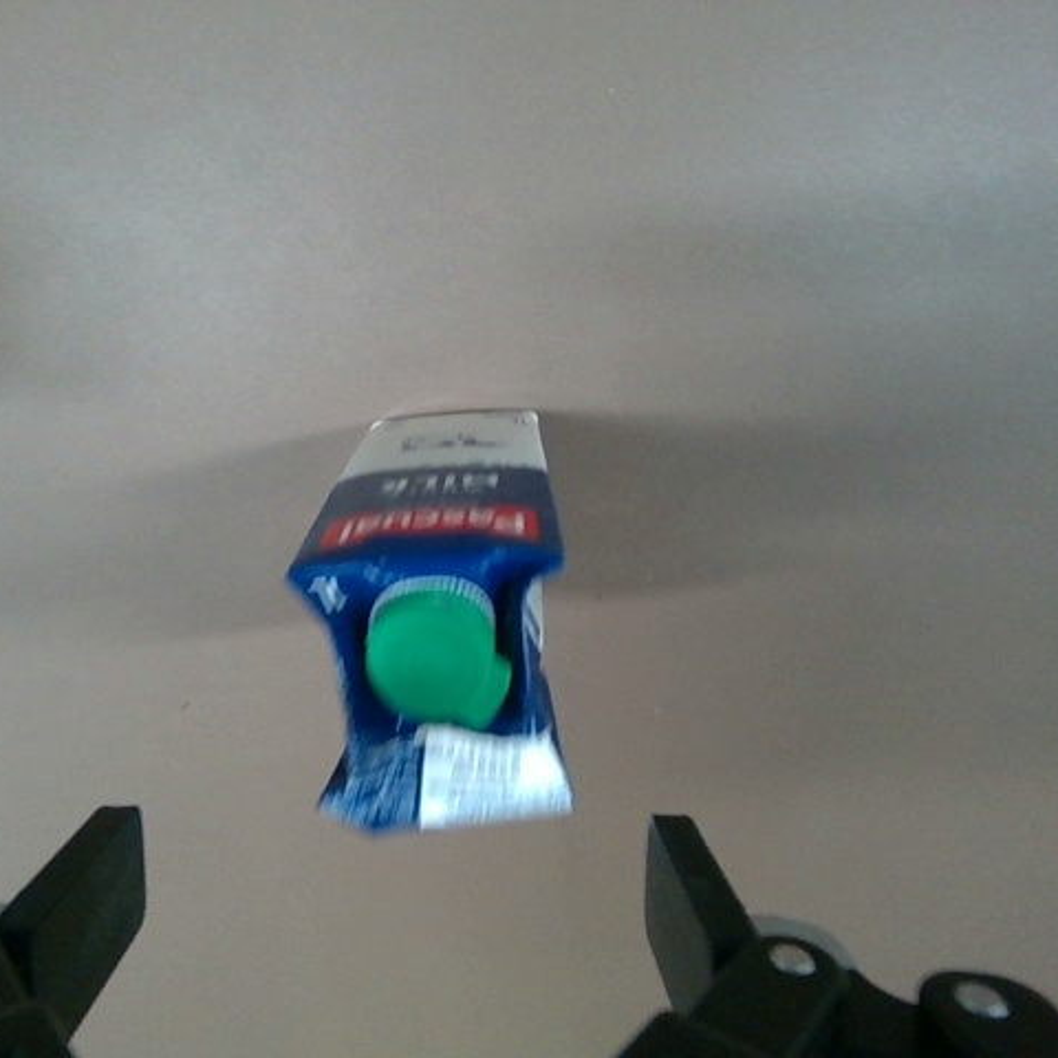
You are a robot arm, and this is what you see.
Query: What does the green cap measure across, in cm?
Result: 3.0 cm
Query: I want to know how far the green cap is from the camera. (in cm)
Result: 19.9 cm
